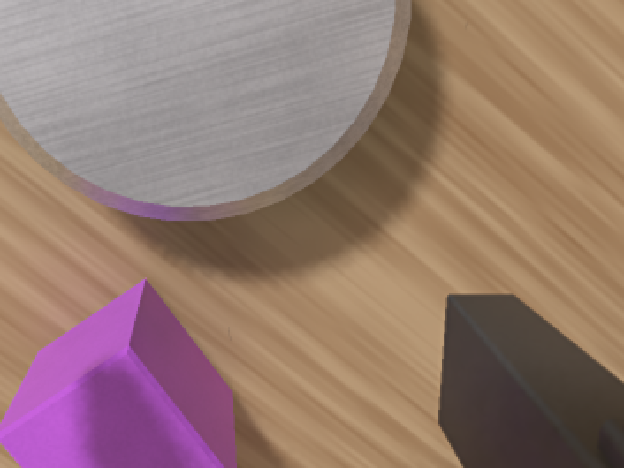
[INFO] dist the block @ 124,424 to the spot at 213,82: 69 mm
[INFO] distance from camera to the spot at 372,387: 200 mm
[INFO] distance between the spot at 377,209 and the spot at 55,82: 84 mm
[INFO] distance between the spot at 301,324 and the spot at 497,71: 76 mm
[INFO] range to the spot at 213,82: 140 mm
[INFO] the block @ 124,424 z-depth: 149 mm
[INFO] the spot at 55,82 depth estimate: 136 mm
